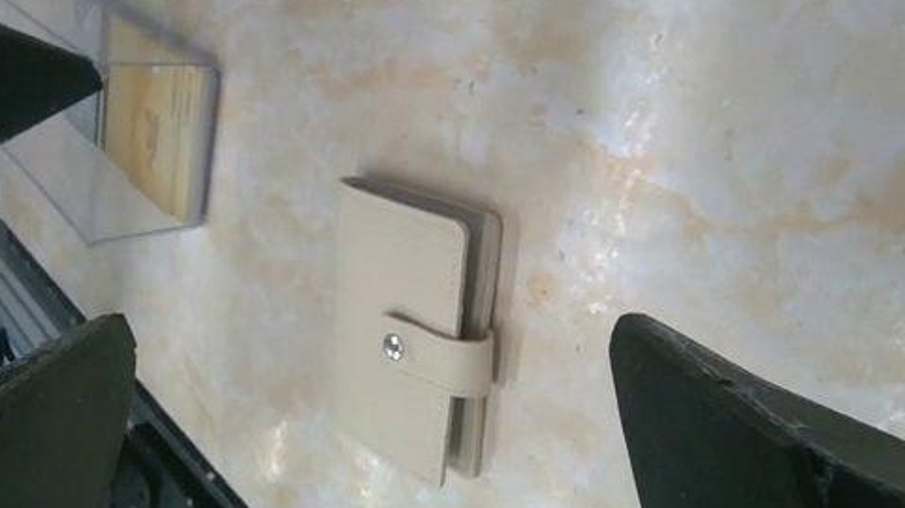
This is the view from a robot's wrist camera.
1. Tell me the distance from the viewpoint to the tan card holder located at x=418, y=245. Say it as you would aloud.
Eleven inches
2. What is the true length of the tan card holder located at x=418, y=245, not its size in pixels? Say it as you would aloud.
Four inches
